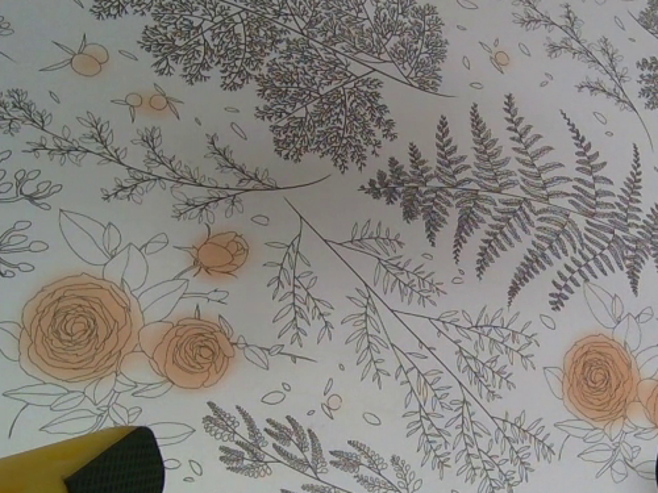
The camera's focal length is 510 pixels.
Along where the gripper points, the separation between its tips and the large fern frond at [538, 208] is 15.9 centimetres.
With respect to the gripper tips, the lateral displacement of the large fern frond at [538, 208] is 6.4 centimetres to the right.
